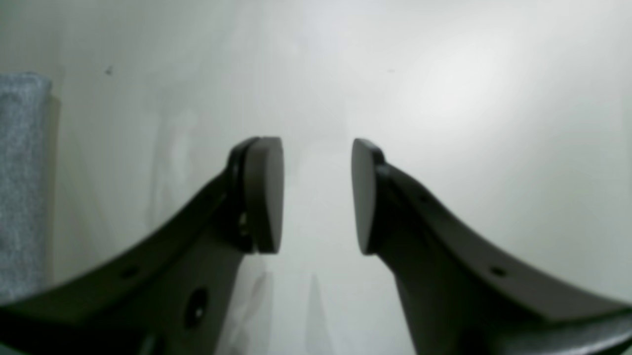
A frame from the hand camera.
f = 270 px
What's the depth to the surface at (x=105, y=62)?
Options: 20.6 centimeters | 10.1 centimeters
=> 20.6 centimeters
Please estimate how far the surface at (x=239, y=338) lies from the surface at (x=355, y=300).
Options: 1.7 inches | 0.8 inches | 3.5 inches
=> 3.5 inches
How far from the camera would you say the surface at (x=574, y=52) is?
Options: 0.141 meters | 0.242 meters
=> 0.242 meters
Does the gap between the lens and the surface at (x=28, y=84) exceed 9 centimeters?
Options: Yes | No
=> Yes
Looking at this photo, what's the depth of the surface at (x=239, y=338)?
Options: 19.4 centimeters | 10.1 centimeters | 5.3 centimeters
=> 19.4 centimeters
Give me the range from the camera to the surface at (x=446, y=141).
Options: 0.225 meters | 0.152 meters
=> 0.225 meters
